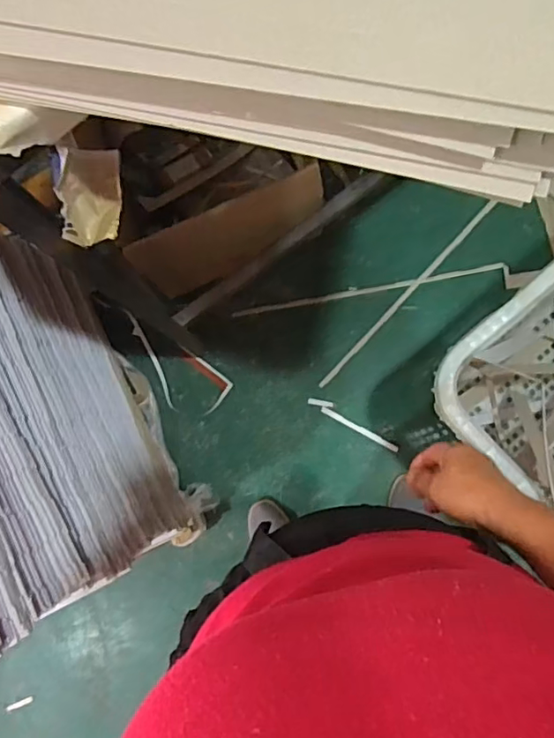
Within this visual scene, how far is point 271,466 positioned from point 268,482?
3.7 cm

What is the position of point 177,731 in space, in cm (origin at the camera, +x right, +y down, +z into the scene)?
(-4.2, 15.3, 23.3)

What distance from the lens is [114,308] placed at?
122.7 cm

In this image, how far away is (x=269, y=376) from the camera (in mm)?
1345

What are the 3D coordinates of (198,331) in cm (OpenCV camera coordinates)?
(-18.9, -9.1, 132.7)

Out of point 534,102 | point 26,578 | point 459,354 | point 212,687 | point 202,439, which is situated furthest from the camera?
point 202,439

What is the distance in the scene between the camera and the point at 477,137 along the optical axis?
0.394 meters

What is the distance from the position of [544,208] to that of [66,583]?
1289mm

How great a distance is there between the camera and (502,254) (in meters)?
1.326

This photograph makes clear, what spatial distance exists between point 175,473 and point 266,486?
211 mm

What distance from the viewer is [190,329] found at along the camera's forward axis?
1.348m

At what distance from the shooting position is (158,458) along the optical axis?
1.237 m

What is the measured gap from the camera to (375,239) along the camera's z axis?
1.345 meters

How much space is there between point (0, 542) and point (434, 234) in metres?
1.113

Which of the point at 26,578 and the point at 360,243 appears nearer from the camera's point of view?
the point at 26,578

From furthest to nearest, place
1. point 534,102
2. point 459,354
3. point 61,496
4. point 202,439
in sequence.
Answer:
1. point 202,439
2. point 459,354
3. point 61,496
4. point 534,102

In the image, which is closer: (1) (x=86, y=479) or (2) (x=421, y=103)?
(2) (x=421, y=103)

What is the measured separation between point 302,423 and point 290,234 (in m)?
0.438

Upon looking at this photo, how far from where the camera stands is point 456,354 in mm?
904

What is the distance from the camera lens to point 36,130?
0.474 metres

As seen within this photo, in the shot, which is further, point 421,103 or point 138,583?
point 138,583

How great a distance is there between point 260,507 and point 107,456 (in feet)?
1.359

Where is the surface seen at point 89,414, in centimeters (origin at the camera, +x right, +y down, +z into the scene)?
(-35.8, 8.7, 104.5)
